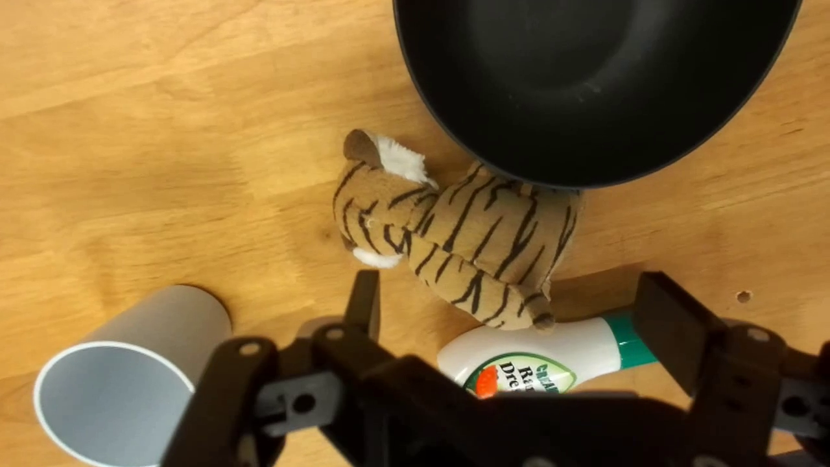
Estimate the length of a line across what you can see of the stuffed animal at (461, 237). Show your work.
Actual span ≈ 11.7 cm
Edge pixels: (332, 201), (558, 265)
Span in pixels = sqrt((558 - 332)^2 + (265 - 201)^2) = 235 px
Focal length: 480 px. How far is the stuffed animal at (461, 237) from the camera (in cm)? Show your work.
Distance from the camera = focal length * actual span / span in pixels = 480 * 11.7 / 235 = 23.9 cm
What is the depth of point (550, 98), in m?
0.27
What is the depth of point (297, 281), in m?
0.31
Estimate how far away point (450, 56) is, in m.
0.24
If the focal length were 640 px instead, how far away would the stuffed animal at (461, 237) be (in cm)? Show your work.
Distance from the camera = focal length * actual span / span in pixels = 640 * 11.7 / 235 = 31.9 cm
